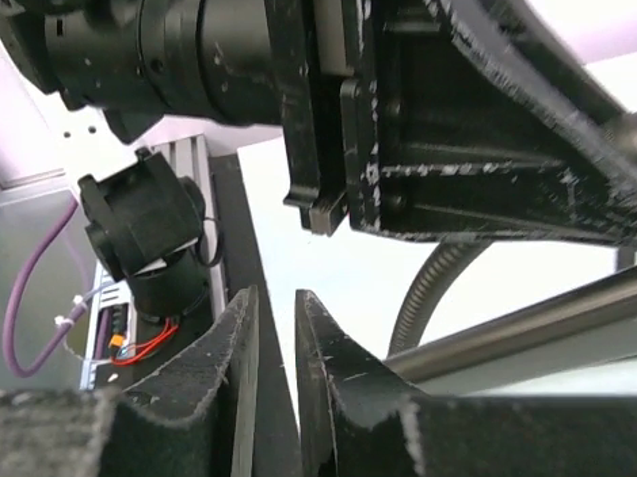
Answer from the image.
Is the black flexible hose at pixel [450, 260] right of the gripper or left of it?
Easy: right.
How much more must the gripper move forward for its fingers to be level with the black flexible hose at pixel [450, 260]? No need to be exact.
About 0.04 m, forward only.
